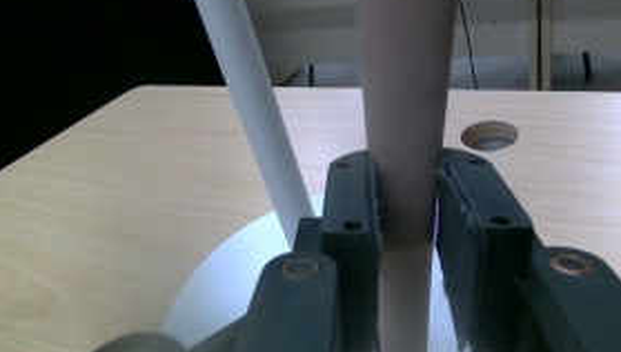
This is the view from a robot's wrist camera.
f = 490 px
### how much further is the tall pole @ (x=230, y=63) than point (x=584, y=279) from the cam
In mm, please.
147 millimetres

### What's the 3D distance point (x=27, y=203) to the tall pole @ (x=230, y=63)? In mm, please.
427 millimetres

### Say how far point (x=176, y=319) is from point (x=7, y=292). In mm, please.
185 millimetres

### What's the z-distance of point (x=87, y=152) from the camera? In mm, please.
607 millimetres

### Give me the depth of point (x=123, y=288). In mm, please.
375 millimetres

